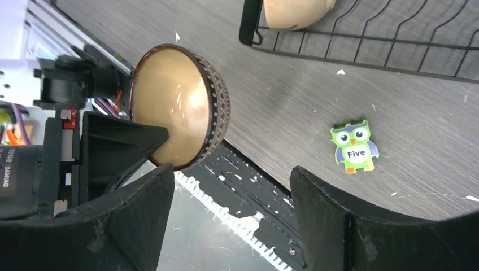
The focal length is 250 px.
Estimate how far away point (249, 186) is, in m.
0.429
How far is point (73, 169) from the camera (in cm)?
17.9
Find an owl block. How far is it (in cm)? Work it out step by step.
Pixel: (356, 149)
Edge pixels: (351, 123), (359, 168)
Apparent span = sqrt((359 - 351)^2 + (168 - 123)^2) = 46 px
Actual span: about 6.3 cm
Distance = focal length * actual span / apparent span = 250 * 6.3 / 46 = 34.2 cm
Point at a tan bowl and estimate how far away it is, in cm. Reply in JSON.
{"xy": [178, 91], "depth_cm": 25.6}
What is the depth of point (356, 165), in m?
0.334
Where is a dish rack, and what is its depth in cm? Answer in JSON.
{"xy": [413, 36], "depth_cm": 29.4}
